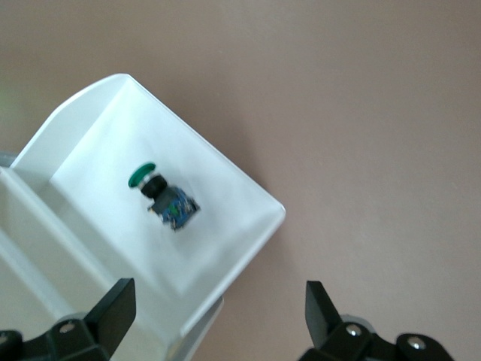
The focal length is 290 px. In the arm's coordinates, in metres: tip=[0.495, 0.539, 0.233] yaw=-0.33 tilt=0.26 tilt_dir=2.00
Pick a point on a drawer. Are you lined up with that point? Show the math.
Drawer: at (252, 213)
Where the gripper would land: (257, 246)
Error right in the image: about -0.007 m
Error up in the image: about 0.035 m
Image right, in the arm's axes = (cos(yaw), sin(yaw)) = (cos(-0.33), sin(-0.33)) = (0.946, -0.324)
Image up, in the arm's axes = (-sin(yaw), cos(yaw)) = (0.324, 0.946)
Move = error right * image right + error up * image up = -0.007 * (0.946, -0.324) + 0.035 * (0.324, 0.946) = (0.005, 0.035) m
Goal = tip + move = (0.495, 0.539) + (0.005, 0.035) = (0.500, 0.574) m
Distance to move = sqrt(0.005^2 + 0.035^2) = 0.035 m
Lined up (within 0.02 m)? 0.035 >= 0.02, so no
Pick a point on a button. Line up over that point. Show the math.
Button: at (153, 184)
Where the gripper would land: (257, 246)
Error right in the image: about -0.111 m
Error up in the image: about 0.069 m
Image right, in the arm's axes = (cos(yaw), sin(yaw)) = (cos(-0.33), sin(-0.33)) = (0.946, -0.324)
Image up, in the arm's axes = (-sin(yaw), cos(yaw)) = (0.324, 0.946)
Move = error right * image right + error up * image up = -0.111 * (0.946, -0.324) + 0.069 * (0.324, 0.946) = (-0.083, 0.101) m
Goal = tip + move = (0.495, 0.539) + (-0.083, 0.101) = (0.412, 0.640) m
Distance to move = sqrt((-0.083)^2 + 0.101^2) = 0.131 m
Lined up before the move (within 0.02 m)? 0.131 >= 0.02, so no
